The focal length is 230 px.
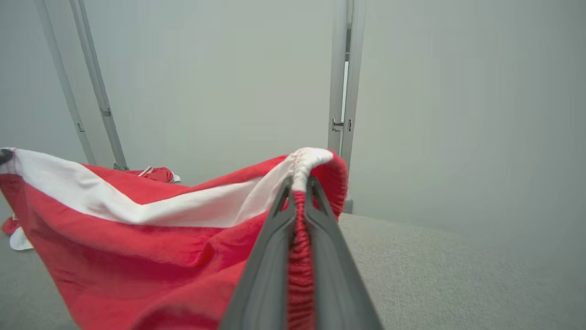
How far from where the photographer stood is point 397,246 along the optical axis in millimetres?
351

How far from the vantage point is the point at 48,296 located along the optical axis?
26.6 cm

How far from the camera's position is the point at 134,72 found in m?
0.824

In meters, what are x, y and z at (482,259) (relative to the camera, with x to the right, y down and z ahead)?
(0.284, 0.141, 0.330)

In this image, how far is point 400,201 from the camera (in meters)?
0.677

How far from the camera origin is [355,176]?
699 millimetres

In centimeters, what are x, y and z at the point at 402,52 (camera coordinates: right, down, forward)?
(26.8, -27.5, 54.8)

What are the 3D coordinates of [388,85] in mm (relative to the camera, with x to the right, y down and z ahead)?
(247, -205, 583)

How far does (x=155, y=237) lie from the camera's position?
0.472 ft

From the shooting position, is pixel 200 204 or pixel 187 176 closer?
pixel 200 204

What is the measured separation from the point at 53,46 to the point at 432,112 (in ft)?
4.038

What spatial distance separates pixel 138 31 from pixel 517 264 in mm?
1142

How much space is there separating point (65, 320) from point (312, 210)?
350 millimetres

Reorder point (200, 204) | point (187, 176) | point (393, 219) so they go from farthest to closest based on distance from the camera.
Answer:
1. point (187, 176)
2. point (393, 219)
3. point (200, 204)

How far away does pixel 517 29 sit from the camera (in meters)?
0.459

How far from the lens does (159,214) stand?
0.143 metres

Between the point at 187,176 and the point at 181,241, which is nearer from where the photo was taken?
the point at 181,241

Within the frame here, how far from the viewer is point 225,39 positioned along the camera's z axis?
2.205 feet

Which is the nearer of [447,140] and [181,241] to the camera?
[181,241]

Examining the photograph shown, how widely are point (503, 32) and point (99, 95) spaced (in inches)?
51.77

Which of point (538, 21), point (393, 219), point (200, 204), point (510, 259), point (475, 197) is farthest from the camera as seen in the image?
point (393, 219)

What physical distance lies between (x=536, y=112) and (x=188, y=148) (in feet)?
3.386

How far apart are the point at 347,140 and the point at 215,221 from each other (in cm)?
57.9
